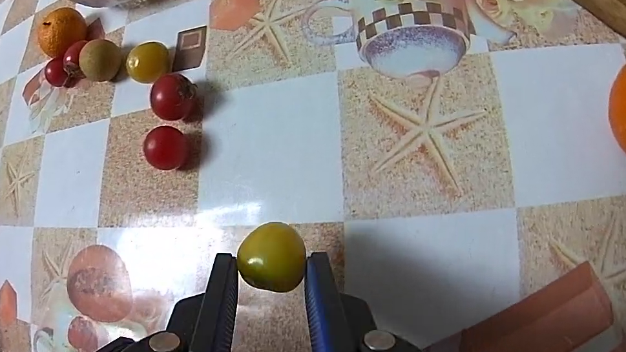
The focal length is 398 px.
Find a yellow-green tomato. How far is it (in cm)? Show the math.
Pixel: (271, 257)
Edge pixels: (236, 257), (306, 257)
Size in pixels = 306 - 236 = 70 px
Actual size ≈ 2.1 cm
Distance from the camera = focal length * actual size / size in pixels = 398 * 2.1 / 70 = 11.9 cm
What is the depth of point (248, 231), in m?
0.16
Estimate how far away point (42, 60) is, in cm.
26.9
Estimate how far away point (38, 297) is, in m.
0.21
